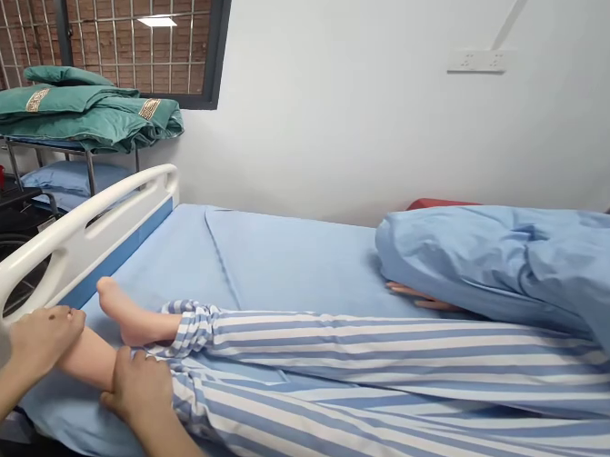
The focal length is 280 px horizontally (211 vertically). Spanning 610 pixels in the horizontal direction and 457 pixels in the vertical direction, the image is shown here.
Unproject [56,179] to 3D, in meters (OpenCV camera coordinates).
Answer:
(-1.259, -0.314, 1.126)

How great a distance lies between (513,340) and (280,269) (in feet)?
1.331

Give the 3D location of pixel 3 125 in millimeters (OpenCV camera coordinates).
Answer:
(-1375, -639, 848)

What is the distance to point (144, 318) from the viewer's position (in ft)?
1.543

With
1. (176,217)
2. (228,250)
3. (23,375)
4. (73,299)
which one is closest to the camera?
(23,375)

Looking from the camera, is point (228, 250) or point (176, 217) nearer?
point (228, 250)

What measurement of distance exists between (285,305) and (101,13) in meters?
2.752

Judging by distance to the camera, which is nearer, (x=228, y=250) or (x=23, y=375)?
(x=23, y=375)

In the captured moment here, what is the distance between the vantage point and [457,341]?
0.648 metres

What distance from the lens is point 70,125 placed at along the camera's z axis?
0.807m

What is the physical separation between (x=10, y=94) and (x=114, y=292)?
130.3 centimetres

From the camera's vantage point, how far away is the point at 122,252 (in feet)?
2.094

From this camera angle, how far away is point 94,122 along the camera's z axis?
782 millimetres

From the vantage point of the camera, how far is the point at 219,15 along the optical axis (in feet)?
3.337

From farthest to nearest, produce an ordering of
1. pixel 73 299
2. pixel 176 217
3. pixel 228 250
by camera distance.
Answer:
1. pixel 176 217
2. pixel 228 250
3. pixel 73 299

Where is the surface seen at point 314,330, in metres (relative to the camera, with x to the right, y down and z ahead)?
(0.006, 0.225, 0.575)

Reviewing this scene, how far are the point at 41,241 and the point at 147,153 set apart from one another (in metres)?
1.188

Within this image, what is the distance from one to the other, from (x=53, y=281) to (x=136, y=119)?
91.2 centimetres

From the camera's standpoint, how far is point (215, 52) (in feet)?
3.686

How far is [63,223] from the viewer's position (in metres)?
0.385

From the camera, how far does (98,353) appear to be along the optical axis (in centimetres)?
37.6

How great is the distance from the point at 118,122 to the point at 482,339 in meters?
1.203
